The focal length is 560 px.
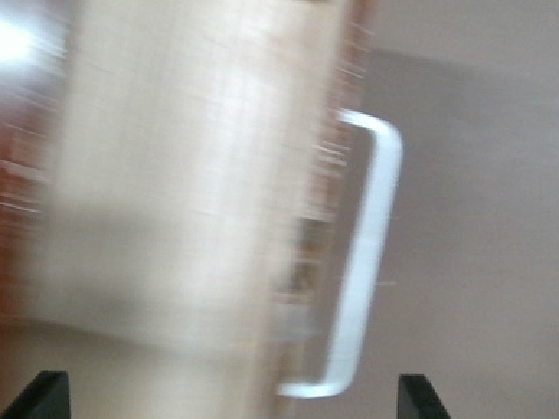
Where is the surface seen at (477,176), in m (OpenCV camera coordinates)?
(0.161, -0.027, 0.455)

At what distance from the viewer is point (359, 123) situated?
460mm

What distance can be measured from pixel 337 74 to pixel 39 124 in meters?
0.15

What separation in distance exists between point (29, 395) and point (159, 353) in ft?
0.77

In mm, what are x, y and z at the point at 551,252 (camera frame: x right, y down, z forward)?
(219, 35, 454)

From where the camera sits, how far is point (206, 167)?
0.35m

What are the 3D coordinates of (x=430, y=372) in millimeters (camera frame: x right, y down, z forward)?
(125, 136, 472)

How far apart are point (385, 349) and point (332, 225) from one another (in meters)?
0.11

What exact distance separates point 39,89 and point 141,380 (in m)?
0.20

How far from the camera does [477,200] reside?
1.498 feet

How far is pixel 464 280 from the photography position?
463mm

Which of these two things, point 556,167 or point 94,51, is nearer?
point 94,51

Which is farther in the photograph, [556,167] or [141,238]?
[556,167]

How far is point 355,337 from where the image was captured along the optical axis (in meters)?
0.47

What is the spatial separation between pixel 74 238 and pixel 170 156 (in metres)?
0.09

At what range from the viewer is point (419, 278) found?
0.47m

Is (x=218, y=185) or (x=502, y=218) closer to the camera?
(x=218, y=185)

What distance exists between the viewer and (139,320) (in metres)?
0.36

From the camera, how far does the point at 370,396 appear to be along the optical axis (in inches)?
18.81

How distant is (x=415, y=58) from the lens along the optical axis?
45.2cm

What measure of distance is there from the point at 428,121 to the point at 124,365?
0.30 metres
